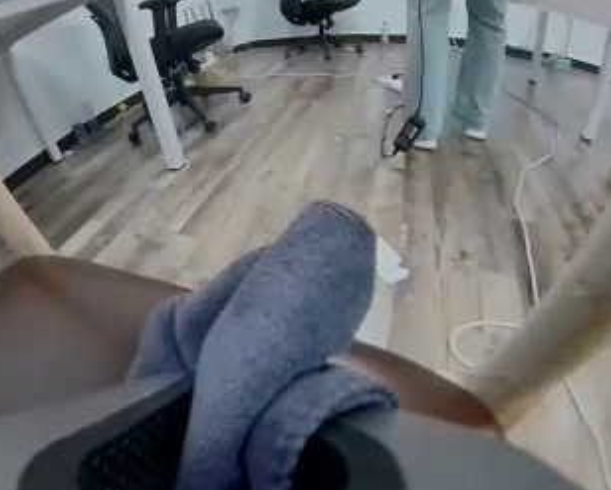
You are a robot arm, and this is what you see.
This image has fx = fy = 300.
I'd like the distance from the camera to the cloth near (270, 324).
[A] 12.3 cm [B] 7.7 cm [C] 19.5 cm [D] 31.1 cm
[B]
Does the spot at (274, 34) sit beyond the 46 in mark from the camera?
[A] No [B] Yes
[B]
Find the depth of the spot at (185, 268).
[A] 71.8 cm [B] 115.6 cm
[A]
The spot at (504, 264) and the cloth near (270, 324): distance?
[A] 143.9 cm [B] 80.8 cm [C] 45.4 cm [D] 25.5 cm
[B]
